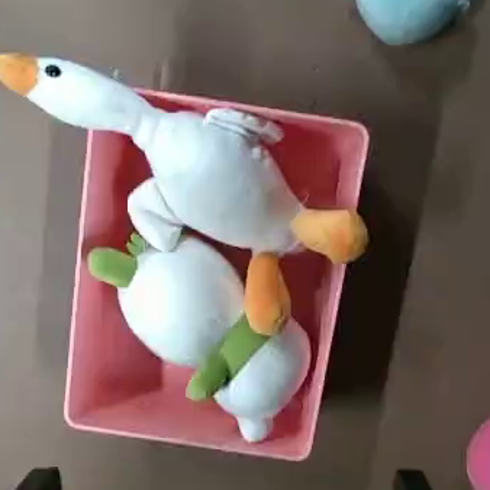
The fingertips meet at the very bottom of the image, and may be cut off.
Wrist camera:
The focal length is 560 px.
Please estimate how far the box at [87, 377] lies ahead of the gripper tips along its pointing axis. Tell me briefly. Still 397 millimeters.
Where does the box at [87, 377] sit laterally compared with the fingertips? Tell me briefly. I'd say 168 millimeters left.
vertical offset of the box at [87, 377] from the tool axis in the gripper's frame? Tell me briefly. Move the gripper 92 millimeters down.
